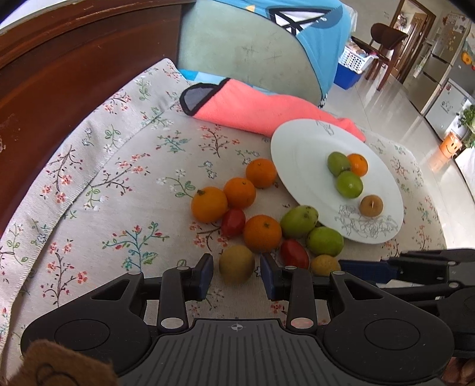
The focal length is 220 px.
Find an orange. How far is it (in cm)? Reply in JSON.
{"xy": [263, 232], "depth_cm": 17.5}
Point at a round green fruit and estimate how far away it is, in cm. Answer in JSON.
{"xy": [324, 240], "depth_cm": 18.4}
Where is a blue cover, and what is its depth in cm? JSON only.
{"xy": [320, 24], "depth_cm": 27.3}
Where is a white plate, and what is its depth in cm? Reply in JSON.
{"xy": [302, 145], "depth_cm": 28.0}
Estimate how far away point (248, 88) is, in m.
0.300
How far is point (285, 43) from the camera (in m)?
0.321
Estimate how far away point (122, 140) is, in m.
0.236
